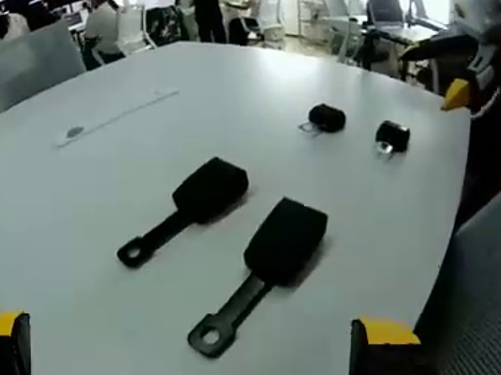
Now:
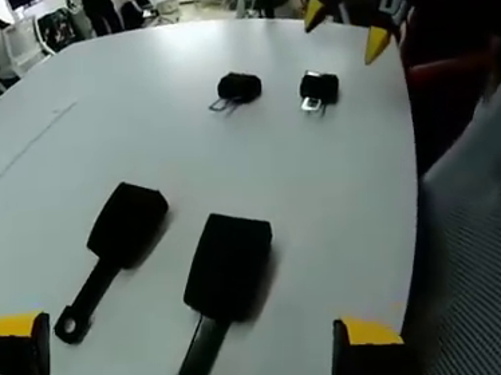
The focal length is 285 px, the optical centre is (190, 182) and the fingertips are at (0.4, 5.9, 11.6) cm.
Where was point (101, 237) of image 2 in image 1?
[184, 194]
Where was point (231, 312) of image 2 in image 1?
[277, 276]
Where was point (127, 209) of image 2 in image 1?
[214, 178]
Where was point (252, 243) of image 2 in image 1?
[311, 225]
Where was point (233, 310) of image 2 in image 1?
[281, 270]
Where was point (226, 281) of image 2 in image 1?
[282, 247]
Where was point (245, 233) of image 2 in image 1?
[307, 218]
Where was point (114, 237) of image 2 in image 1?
[196, 197]
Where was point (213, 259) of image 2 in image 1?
[276, 231]
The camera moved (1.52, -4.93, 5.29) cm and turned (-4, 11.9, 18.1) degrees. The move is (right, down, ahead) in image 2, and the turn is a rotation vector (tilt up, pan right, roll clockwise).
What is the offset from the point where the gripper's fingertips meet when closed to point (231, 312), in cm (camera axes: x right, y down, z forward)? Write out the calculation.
Match in image 1: (277, 276)
Lens distortion: too large to triangulate
Depth by eye ~ 17.7 cm
Right of the camera ~ 2.7 cm
Down from the camera ~ 8.8 cm
From the fingertips = (right, down, depth) - fingertips = (2.7, 8.8, 17.7) - (0.4, 5.9, 11.6) = (2.3, 2.9, 6.1) cm
Is that point where the fingertips would close? no
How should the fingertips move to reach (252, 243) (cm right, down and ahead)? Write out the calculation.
Match in image 1: (311, 225)
Lens distortion: small
With the camera's turn undone = (311, 225) rotated by (4, -11.9, -18.1) degrees = (250, 175)
Shift in y = 175 - 243 = -68 px
Pixels from centre = 175 - 182 = -7 px
Depth = (focal length * move down - pixels from centre * move ahead) / shift = (285 * (-4.93) - (-7) * 5.29) / (-68) = (-1405.05 - (-37.03)) / (-68) = -1368.02 / (-68) = 20.1 cm
Right of the camera ~ 4.5 cm
Down from the camera ~ 4.4 cm
From the fingertips = (right, down, depth) - fingertips = (4.5, 4.4, 20.1) - (0.4, 5.9, 11.6) = (4.1, -1.5, 8.5) cm
Is that point where the fingertips would close? no
